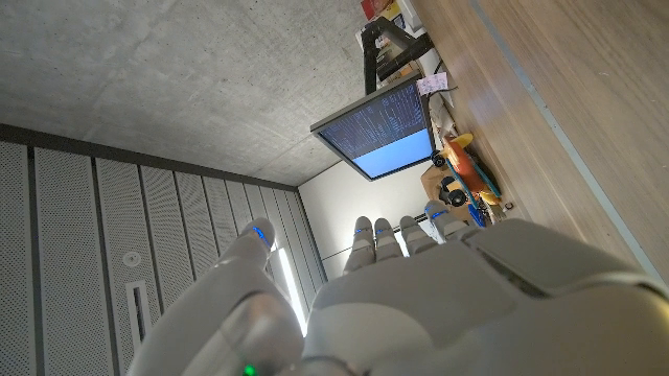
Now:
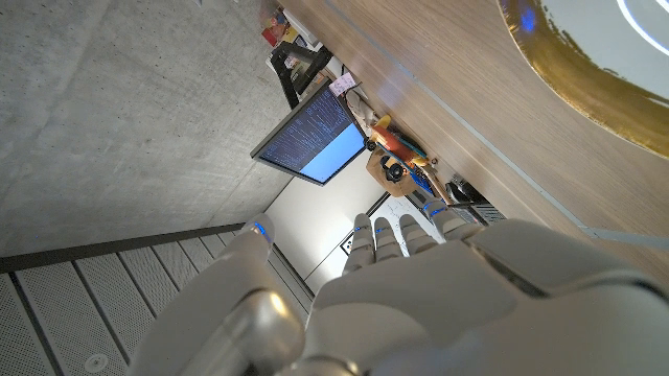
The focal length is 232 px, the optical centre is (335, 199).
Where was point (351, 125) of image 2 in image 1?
[424, 131]
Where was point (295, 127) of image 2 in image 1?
[363, 114]
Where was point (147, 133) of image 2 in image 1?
[225, 73]
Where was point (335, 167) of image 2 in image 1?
[389, 167]
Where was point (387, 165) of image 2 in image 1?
[448, 187]
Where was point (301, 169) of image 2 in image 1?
[355, 158]
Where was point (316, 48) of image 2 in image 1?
[416, 34]
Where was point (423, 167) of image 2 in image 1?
[491, 206]
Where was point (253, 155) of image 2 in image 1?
[313, 129]
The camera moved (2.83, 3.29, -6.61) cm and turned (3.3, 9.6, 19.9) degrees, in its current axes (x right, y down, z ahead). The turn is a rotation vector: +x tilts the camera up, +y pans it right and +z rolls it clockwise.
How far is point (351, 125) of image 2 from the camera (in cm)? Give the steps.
Match in image 1: (424, 131)
Lens distortion: small
Without the rotation = (424, 131) rotated by (-3.3, -9.6, -19.9) degrees = (357, 129)
Disparity in x = 357 - 351 = 6 px, too small to triangulate
Depth ≈ 104.9 cm
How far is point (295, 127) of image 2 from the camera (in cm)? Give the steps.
Match in image 1: (363, 114)
Lens distortion: small
Without the rotation = (363, 114) rotated by (-3.3, -9.6, -19.9) degrees = (297, 131)
Disparity in y = 131 - 127 = 4 px, too small to triangulate
Depth ≈ 83.2 cm
